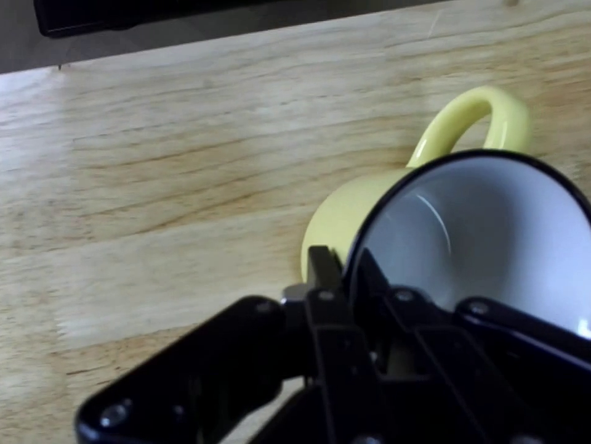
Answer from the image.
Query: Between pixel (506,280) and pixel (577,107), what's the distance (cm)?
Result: 13.0 cm
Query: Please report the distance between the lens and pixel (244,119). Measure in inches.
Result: 9.0 in
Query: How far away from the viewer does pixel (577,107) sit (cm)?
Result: 25.5 cm
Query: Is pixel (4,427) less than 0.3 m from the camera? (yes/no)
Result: Yes
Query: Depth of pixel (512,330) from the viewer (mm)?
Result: 115 mm
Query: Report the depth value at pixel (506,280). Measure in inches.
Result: 7.2 in
